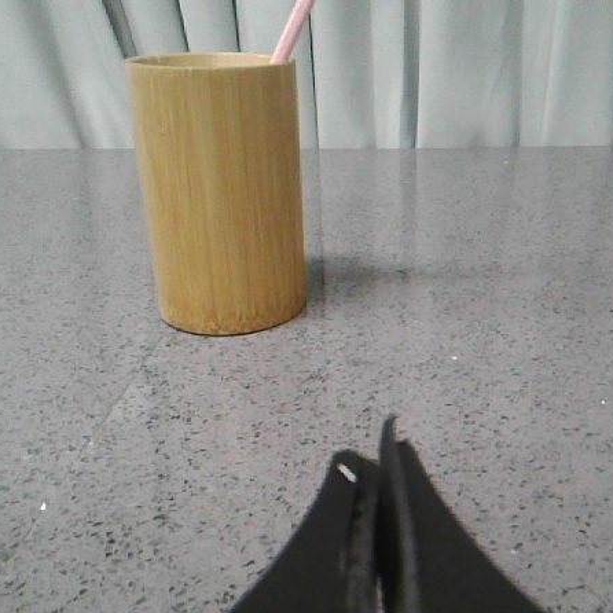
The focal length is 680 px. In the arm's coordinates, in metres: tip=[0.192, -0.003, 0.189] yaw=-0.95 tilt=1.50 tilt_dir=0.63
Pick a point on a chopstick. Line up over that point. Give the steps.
Chopstick: pixel (292, 29)
Going straight down, the gripper lands: below the picture
Error right in the picture ≈ -0.034 m
Error up in the picture ≈ 0.244 m
Picture right, in the arm's axes = (cos(yaw), sin(yaw)) = (cos(-0.95), sin(-0.95)) = (0.582, -0.813)
Picture up, in the arm's axes = (-sin(yaw), cos(yaw)) = (0.813, 0.582)
Move = error right * picture right + error up * picture up = -0.034 * (0.582, -0.813) + 0.244 * (0.813, 0.582) = (0.179, 0.170) m
Target = tip + move = (0.192, -0.003) + (0.179, 0.170) = (0.371, 0.167) m
Distance to move = sqrt(0.179^2 + 0.170^2) = 0.247 m
Already lined up (within 0.02 m)? 0.247 >= 0.02, so no
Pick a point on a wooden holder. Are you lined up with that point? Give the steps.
Wooden holder: pixel (217, 190)
Going straight down, the gripper lands: below the picture
Error right in the picture ≈ -0.073 m
Error up in the picture ≈ 0.217 m
Picture right, in the arm's axes = (cos(yaw), sin(yaw)) = (cos(-0.95), sin(-0.95)) = (0.582, -0.813)
Picture up, in the arm's axes = (-sin(yaw), cos(yaw)) = (0.813, 0.582)
Move = error right * picture right + error up * picture up = -0.073 * (0.582, -0.813) + 0.217 * (0.813, 0.582) = (0.134, 0.186) m
Target = tip + move = (0.192, -0.003) + (0.134, 0.186) = (0.326, 0.183) m
Distance to move = sqrt(0.134^2 + 0.186^2) = 0.229 m
Lined up (within 0.02 m)? 0.229 >= 0.02, so no
